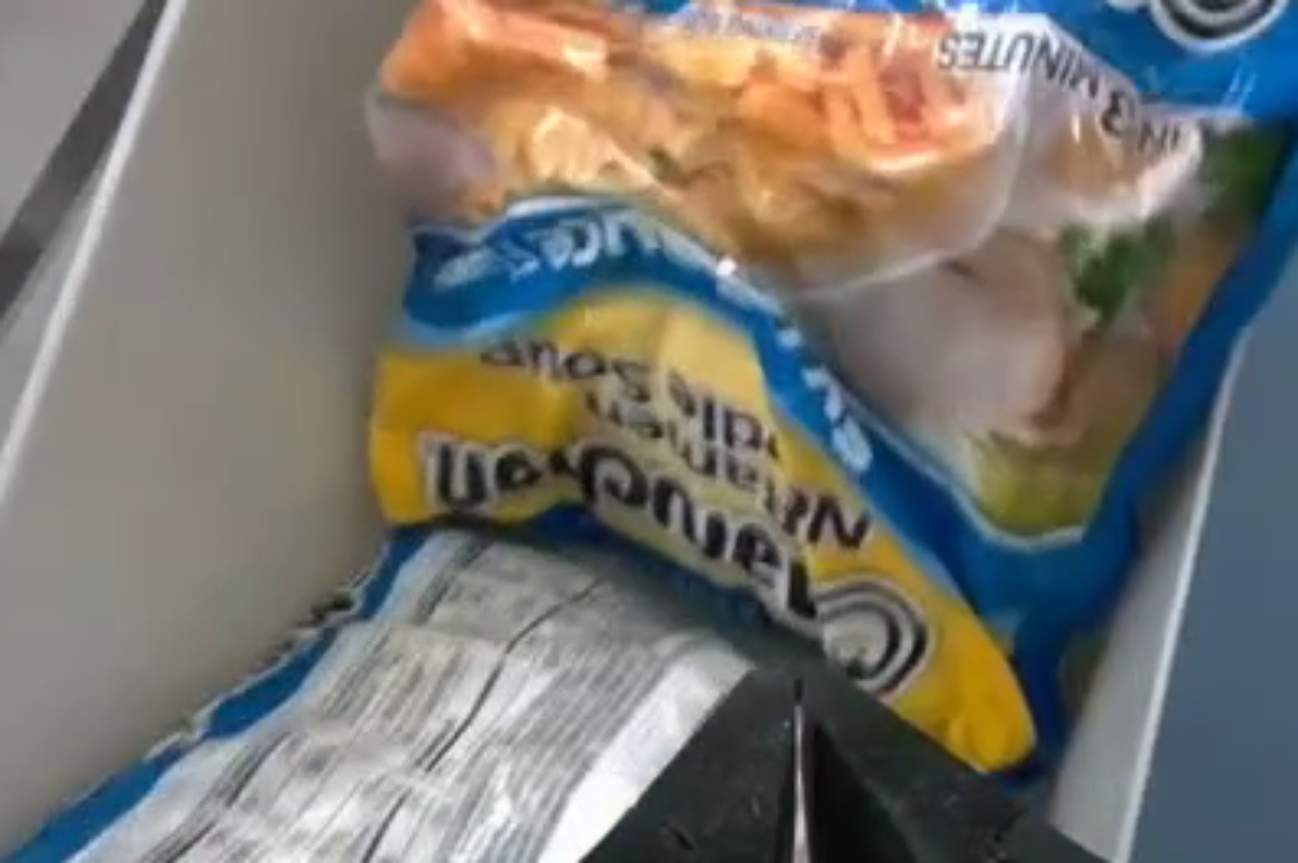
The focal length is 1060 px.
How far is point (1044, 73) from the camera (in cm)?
9.4
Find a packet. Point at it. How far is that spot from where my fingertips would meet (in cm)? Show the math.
Where the fingertips would meet: at (797, 718), depth ≈ 11.0 cm
Packet: at (868, 197), depth ≈ 9.9 cm
Ahead = object depth − fingertip depth = 9.9 − 11.0 = -1.1 cm
Right of the fingertips ≈ 0.6 cm
Down from the fingertips ≈ -5.0 cm
Distance = √(ahead² + right² + down²) = √((-1.1)² + 0.6² + (-5.0)²) = 5.2 cm
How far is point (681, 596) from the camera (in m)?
0.161
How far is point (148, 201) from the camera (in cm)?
13.6
